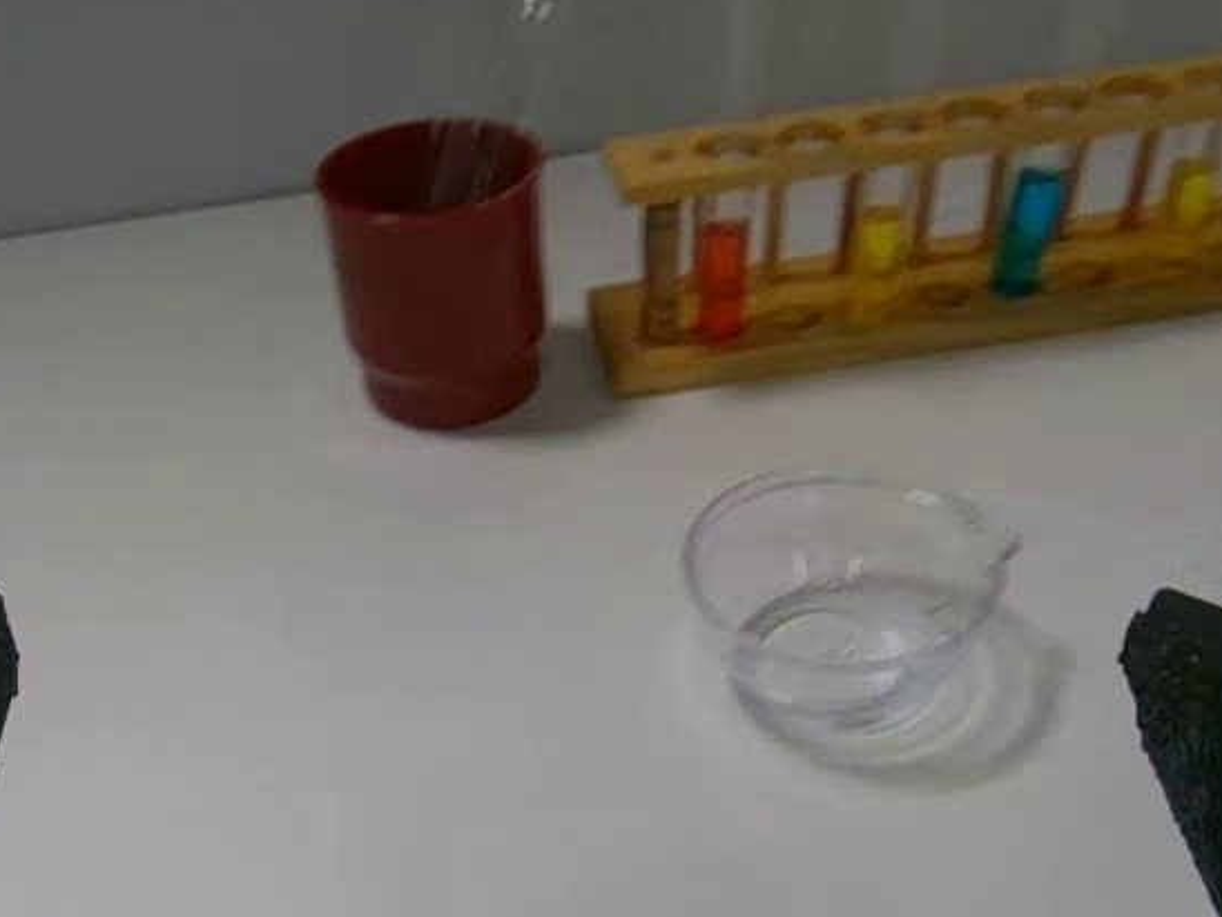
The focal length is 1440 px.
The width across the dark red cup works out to 7.1 cm.
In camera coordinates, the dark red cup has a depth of 49.2 cm.
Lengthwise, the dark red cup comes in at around 11.2 cm.
